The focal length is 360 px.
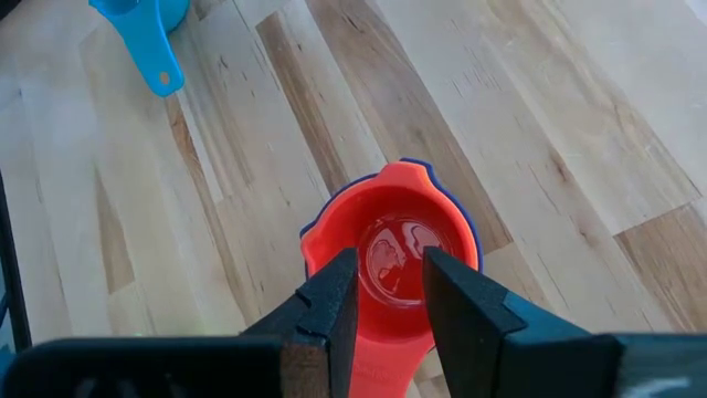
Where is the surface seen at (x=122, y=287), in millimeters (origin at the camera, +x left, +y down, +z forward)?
(201, 75, 299)

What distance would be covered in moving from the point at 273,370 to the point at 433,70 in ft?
0.75

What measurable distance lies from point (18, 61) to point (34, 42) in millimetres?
30

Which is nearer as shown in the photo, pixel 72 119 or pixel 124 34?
pixel 124 34

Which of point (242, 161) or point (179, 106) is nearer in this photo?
point (242, 161)

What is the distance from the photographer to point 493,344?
6.2cm

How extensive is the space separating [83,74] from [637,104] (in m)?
0.46

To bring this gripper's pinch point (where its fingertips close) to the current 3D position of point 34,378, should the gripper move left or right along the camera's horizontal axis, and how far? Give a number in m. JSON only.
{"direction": "left", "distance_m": 0.043}

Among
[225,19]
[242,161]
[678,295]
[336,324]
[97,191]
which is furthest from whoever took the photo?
[97,191]

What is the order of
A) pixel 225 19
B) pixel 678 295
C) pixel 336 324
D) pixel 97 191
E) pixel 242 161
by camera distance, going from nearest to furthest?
pixel 336 324 → pixel 678 295 → pixel 242 161 → pixel 225 19 → pixel 97 191

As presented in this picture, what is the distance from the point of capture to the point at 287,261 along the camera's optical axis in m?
0.25

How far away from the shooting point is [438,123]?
0.23 m

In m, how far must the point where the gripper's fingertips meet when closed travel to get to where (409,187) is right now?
0.06

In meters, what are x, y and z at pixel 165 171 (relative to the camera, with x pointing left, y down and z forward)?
(0.164, -0.023, 0.298)

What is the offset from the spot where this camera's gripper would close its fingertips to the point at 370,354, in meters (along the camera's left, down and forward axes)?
(0.006, 0.050, 0.048)

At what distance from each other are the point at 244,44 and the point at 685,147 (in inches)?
11.67

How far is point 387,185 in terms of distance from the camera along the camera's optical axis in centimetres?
16.1

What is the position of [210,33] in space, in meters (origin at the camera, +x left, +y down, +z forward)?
(0.127, -0.139, 0.299)

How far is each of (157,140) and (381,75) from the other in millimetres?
201

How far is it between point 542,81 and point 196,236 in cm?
26.5

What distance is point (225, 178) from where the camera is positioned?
0.28 metres

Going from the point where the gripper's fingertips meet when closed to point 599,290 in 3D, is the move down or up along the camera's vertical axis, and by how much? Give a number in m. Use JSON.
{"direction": "down", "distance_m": 0.029}

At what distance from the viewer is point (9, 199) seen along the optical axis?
36.3cm

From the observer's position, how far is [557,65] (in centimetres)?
20.7

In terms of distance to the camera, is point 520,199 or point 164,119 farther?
point 164,119

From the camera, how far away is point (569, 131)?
0.659ft

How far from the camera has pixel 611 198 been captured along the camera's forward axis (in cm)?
19.0
